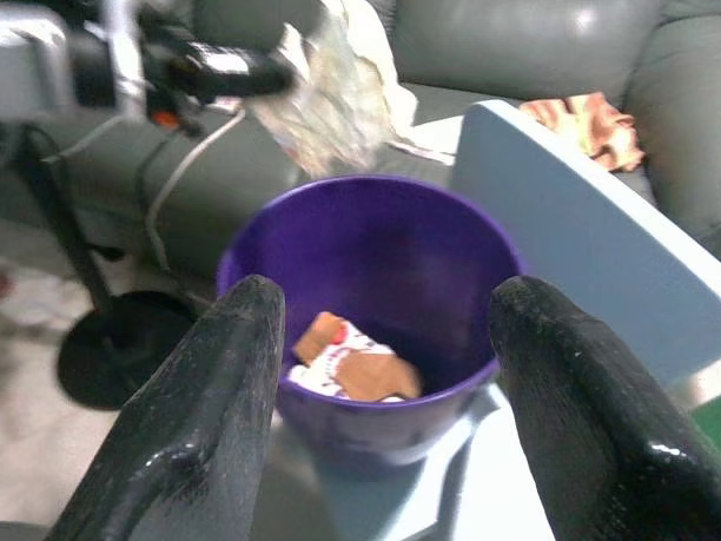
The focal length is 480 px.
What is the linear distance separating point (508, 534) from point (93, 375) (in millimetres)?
804

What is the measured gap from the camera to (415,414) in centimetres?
36.4

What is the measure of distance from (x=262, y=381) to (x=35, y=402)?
1073 millimetres

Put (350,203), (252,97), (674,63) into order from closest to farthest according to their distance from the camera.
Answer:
1. (252,97)
2. (350,203)
3. (674,63)

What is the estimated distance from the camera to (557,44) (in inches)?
37.01

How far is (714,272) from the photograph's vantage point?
371 mm

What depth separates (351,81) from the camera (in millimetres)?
346

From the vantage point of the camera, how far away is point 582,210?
45.6 cm

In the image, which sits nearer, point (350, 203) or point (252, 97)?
point (252, 97)

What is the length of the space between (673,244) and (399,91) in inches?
10.09

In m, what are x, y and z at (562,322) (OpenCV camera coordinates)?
(0.032, 0.008, 0.075)

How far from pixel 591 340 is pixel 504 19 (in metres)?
1.051

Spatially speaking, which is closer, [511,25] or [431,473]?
[431,473]

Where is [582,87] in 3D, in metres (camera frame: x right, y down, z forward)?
(0.447, -0.367, 0.958)

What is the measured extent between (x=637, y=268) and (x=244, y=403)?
17.17 inches

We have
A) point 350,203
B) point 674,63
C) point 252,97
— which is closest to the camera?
point 252,97

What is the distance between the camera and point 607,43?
930mm

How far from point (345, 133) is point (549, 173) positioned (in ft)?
0.756

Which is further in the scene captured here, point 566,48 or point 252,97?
point 566,48

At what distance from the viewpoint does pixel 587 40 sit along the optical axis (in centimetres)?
93.2

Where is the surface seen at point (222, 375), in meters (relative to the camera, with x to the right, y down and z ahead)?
(-0.019, 0.014, 0.065)

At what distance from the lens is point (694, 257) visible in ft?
1.251

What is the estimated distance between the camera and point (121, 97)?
277 mm
